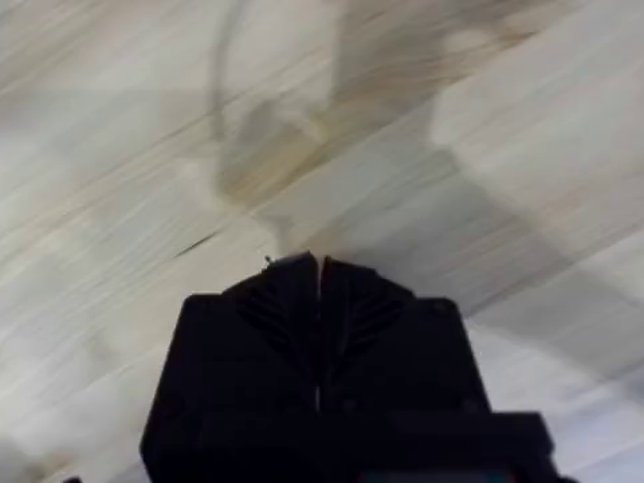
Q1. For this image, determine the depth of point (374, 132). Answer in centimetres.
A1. about 29.5 cm

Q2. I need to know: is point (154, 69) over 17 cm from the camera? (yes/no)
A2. yes

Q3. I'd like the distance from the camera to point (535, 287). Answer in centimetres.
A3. about 31.7 cm

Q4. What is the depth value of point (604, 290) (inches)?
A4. about 12.4 in

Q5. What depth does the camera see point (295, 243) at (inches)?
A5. about 12.5 in

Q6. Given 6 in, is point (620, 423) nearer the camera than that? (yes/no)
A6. no

